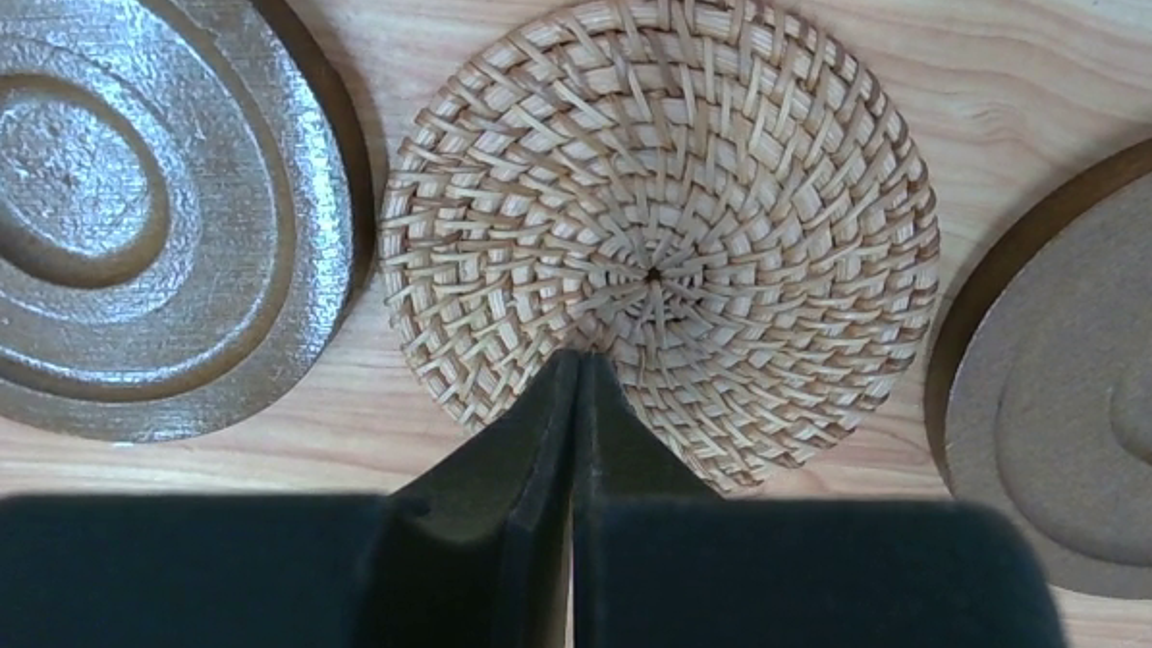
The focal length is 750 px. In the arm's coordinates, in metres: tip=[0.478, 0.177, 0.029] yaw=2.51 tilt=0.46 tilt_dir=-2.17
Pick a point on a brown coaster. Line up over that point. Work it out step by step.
Brown coaster: pixel (1083, 402)
Where the gripper would land: (579, 369)
Offset right in the picture ≈ 0.102 m
Offset up in the picture ≈ -0.007 m
Picture right, in the arm's axes = (cos(yaw), sin(yaw)) = (cos(2.51), sin(2.51)) = (-0.807, 0.590)
Picture up, in the arm's axes = (-sin(yaw), cos(yaw)) = (-0.590, -0.807)
Move = offset right × picture right + offset up × picture up = 0.102 × (-0.807, 0.590) + (-0.007) × (-0.590, -0.807) = (-0.078, 0.066) m
New position = tip + move = (0.478, 0.177) + (-0.078, 0.066) = (0.400, 0.243) m
Length of the move = √((-0.078)² + 0.066²) = 0.102 m
Lined up to begin with (within 0.02 m)? 0.102 ≥ 0.02, so no
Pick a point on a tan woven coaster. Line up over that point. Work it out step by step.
Tan woven coaster: pixel (666, 180)
Where the gripper would land: (579, 369)
Offset right in the picture ≈ 0.017 m
Offset up in the picture ≈ 0.038 m
Picture right, in the arm's axes = (cos(yaw), sin(yaw)) = (cos(2.51), sin(2.51)) = (-0.807, 0.590)
Picture up, in the arm's axes = (-sin(yaw), cos(yaw)) = (-0.590, -0.807)
Move = offset right × picture right + offset up × picture up = 0.017 × (-0.807, 0.590) + 0.038 × (-0.590, -0.807) = (-0.036, -0.021) m
New position = tip + move = (0.478, 0.177) + (-0.036, -0.021) = (0.442, 0.156) m
Length of the move = √((-0.036)² + (-0.021)²) = 0.042 m
Lined up to begin with (within 0.02 m)? 0.042 ≥ 0.02, so no
